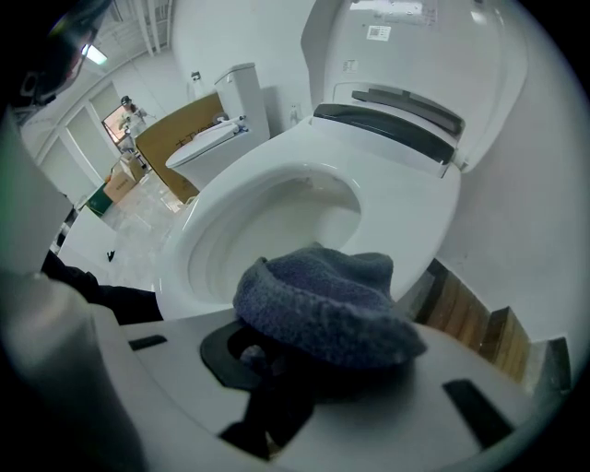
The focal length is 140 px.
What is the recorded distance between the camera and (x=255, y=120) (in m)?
0.577

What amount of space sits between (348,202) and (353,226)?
0.213 ft

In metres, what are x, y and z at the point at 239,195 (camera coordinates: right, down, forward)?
(-0.116, -0.069, 0.249)

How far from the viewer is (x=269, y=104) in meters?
0.624

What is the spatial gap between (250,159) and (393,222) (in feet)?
0.953

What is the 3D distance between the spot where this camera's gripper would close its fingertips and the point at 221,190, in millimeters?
230

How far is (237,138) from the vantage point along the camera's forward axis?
0.582 meters

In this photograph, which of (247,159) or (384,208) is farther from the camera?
(247,159)

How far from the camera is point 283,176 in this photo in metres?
0.286

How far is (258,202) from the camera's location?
34.0 centimetres

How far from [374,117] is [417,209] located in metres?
0.178

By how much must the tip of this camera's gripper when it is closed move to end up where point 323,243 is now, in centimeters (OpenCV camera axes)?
(7.7, -1.7, 31.3)

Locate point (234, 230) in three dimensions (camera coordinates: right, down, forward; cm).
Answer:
(-16.1, -0.5, 32.2)

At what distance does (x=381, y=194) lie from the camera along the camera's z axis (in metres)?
0.188

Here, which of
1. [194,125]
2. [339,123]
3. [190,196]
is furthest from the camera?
[190,196]

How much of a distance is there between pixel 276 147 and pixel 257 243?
0.243 m

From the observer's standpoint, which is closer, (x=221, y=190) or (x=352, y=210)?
(x=221, y=190)

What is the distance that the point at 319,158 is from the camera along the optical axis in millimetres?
256

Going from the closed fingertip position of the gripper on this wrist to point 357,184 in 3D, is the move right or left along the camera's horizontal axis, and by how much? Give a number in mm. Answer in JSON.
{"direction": "right", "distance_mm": 101}

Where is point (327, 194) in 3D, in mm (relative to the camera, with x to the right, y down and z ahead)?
(77, -104, 381)

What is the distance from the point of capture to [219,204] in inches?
9.08

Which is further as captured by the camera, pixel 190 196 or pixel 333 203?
pixel 190 196

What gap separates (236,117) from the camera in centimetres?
54.4

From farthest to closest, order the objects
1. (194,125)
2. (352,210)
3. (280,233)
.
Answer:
(194,125), (280,233), (352,210)

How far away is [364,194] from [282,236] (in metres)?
0.260

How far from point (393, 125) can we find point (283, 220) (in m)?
0.337
